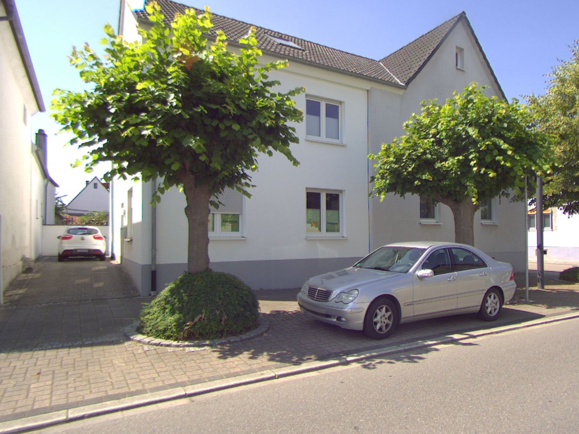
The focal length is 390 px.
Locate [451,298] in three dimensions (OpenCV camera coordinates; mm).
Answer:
(2781, 1334, 6485)

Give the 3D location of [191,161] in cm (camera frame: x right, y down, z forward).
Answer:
(-153, -83, 611)

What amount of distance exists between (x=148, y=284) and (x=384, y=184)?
6366mm

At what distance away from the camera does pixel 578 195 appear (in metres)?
13.0

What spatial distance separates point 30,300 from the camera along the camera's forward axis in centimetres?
813

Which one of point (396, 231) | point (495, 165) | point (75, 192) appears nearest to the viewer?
point (495, 165)

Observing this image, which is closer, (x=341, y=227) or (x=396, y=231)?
(x=341, y=227)

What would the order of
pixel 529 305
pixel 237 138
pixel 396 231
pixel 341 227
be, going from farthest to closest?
pixel 396 231 → pixel 341 227 → pixel 529 305 → pixel 237 138

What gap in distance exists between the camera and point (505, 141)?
8.91 meters

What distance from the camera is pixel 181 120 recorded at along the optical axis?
230 inches

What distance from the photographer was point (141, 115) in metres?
5.66

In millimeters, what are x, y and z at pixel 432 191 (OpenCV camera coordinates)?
(3600, -599, 9610)

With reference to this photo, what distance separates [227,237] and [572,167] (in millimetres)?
11401

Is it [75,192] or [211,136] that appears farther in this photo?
[75,192]

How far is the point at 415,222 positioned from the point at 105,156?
10.3 meters

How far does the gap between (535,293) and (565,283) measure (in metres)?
2.94

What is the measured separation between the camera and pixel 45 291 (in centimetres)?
887

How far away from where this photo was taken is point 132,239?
33.6 ft

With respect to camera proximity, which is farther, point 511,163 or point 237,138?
point 511,163

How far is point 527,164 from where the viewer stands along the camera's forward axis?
883cm

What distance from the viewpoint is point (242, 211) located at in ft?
34.5

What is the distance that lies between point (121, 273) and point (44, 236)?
490 inches

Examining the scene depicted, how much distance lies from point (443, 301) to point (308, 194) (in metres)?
9.34
